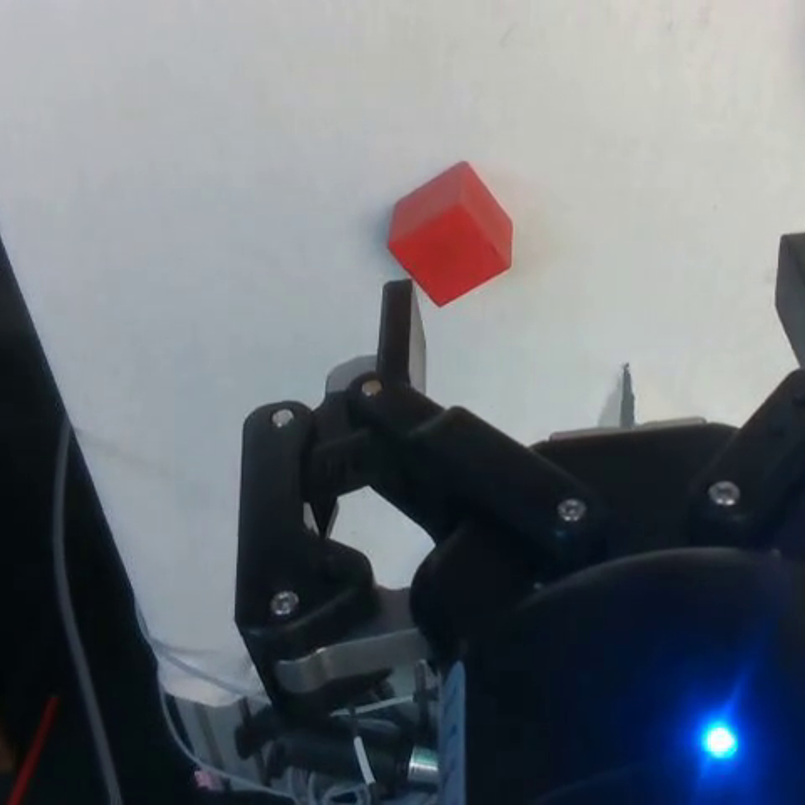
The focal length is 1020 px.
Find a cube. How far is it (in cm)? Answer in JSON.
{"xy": [450, 232], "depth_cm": 54.2}
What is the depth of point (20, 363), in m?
1.64
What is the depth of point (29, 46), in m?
0.54
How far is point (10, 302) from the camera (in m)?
1.60
